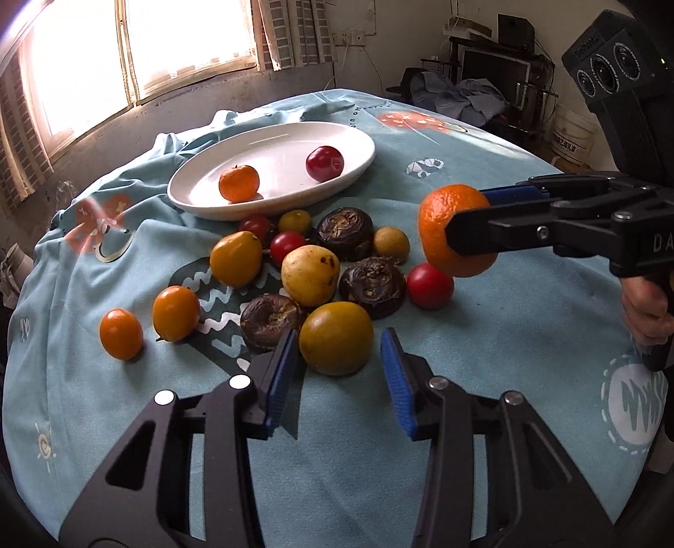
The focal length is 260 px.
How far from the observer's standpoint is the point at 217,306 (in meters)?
0.176

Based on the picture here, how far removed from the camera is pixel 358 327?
0.128 meters

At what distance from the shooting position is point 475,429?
0.200ft

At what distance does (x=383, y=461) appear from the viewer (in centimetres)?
10.1

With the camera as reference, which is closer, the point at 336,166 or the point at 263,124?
the point at 336,166

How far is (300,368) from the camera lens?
0.140 meters

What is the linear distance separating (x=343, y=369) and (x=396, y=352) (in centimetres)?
3.9

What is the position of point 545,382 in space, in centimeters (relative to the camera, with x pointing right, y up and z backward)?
(13.0, -7.2, -11.0)

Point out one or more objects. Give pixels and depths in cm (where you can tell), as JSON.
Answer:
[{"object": "white oval plate", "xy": [358, 139], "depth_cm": 30.9}, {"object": "yellow-green fruit", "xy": [336, 337], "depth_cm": 12.3}, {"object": "blue cloth", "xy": [491, 358], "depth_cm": 13.2}, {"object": "white bucket", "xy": [575, 135]}, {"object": "red fruit", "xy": [324, 163], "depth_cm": 24.6}]

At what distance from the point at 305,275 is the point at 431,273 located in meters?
0.077

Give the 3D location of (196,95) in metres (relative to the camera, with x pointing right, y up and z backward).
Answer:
(-0.579, 0.709, -0.772)

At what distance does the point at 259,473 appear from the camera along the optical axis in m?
0.097

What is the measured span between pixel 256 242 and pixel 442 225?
0.127 metres

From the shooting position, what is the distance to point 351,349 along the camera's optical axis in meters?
0.124

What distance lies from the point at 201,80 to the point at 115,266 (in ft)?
3.177

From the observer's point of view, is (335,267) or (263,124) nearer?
(335,267)

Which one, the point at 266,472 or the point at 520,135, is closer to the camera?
the point at 266,472

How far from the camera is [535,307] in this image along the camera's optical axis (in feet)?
0.478
